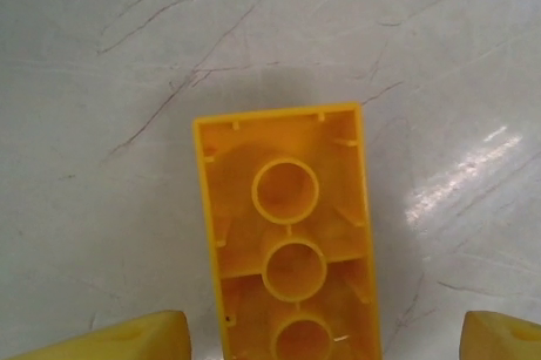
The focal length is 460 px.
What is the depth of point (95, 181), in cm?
10.2
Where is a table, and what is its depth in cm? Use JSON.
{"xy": [516, 56], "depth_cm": 11.8}
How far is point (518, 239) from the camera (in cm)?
12.4
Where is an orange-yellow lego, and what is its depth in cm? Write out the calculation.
Location: (290, 267)
Edge pixels: (214, 277), (372, 257)
Size in pixels = sqrt((372 - 214)**2 + (277 - 257)**2) = 159 px
Real size ~ 3.2 cm
Depth = focal length * real size / size in pixels = 460 * 3.2 / 159 = 9.3 cm
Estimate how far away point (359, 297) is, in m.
0.099
